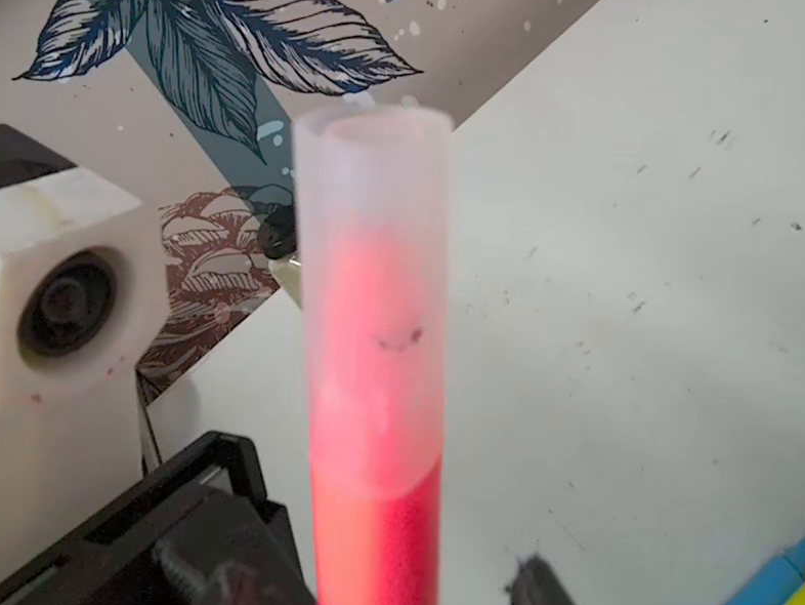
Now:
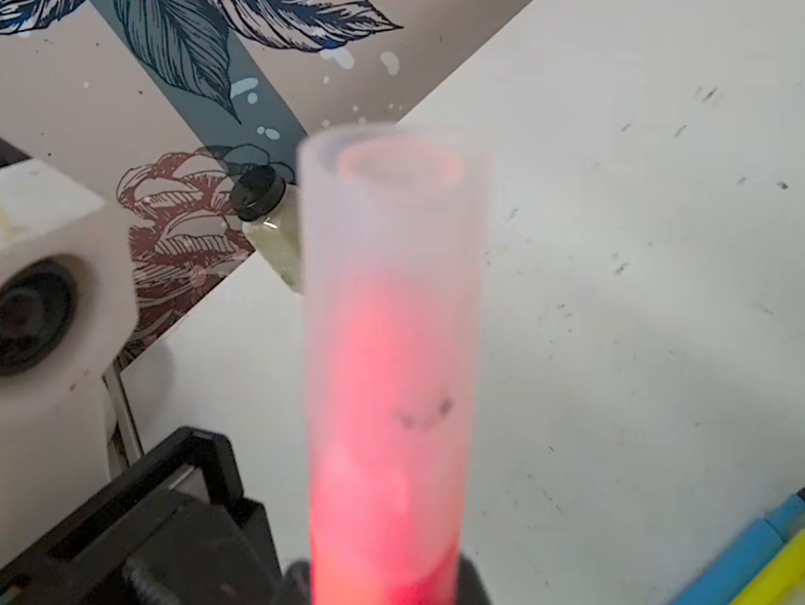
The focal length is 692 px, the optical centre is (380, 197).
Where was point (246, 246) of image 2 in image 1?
[270, 283]
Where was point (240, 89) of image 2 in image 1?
[266, 132]
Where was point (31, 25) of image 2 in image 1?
[70, 71]
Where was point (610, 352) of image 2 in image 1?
[629, 389]
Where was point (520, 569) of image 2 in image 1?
hidden
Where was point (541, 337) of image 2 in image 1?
[560, 375]
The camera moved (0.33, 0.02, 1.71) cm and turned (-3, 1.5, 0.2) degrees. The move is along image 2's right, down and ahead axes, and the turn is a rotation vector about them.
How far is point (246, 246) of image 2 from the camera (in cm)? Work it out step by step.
Match in image 1: (270, 283)
Lens distortion: small
With the camera's turn undone = (270, 283) rotated by (3, -1.5, -0.2) degrees = (252, 247)
Shift in x = 252 - 246 = 6 px, too small to triangulate
Estimated depth ≈ 71.7 cm
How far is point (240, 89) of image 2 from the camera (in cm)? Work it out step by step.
Match in image 1: (266, 132)
Lens distortion: small
With the camera's turn undone = (266, 132) rotated by (3, -1.5, -0.2) degrees = (246, 95)
Shift in x = 246 - 240 = 6 px, too small to triangulate
Estimated depth ≈ 65.2 cm
